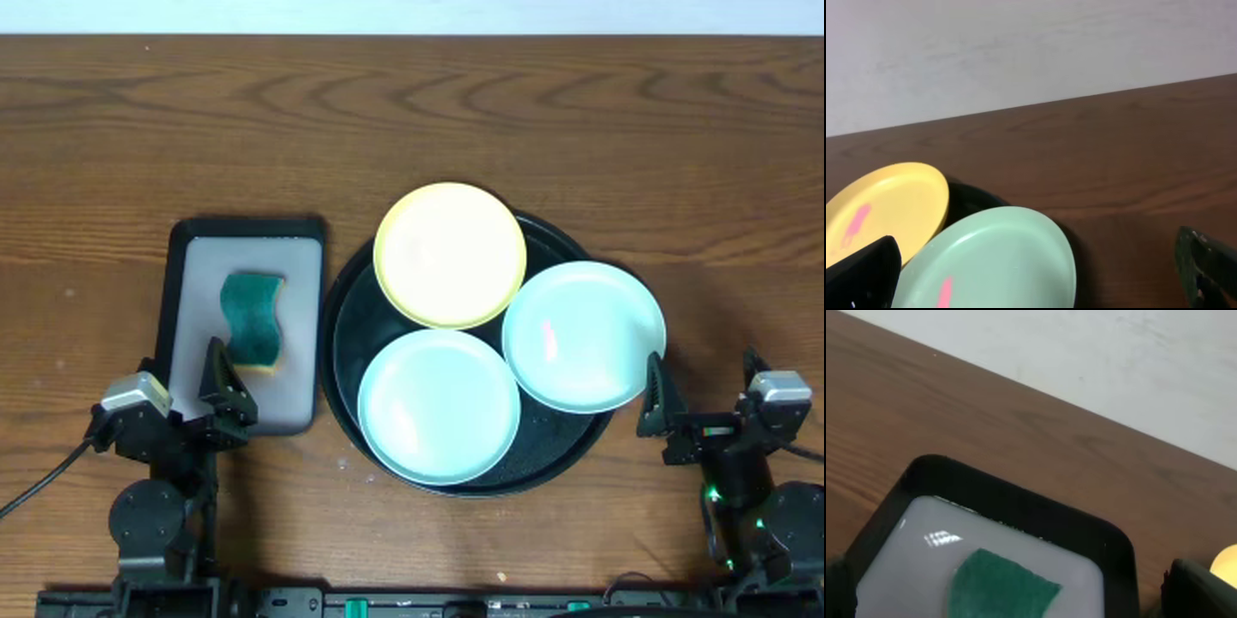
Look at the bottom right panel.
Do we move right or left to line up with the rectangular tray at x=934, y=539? left
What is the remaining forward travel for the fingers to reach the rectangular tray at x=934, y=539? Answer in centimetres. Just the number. 17.4
